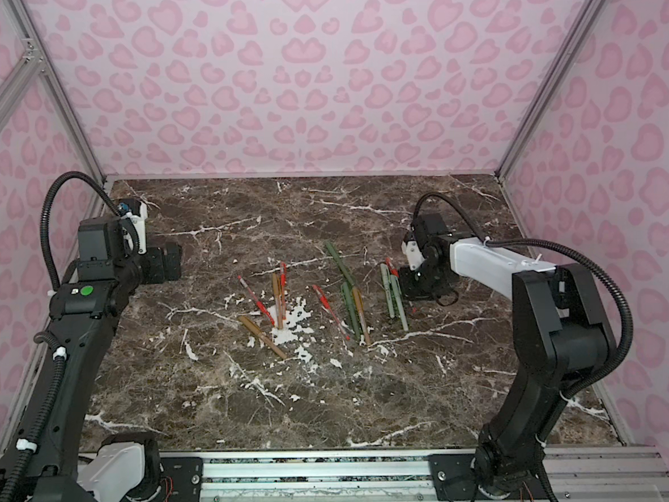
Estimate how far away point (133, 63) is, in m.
1.001
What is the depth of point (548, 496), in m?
0.725
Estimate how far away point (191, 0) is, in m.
0.902
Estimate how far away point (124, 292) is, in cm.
59.1
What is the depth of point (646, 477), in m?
0.762
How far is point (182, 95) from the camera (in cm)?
106.7
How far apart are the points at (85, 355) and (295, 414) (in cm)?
48.0
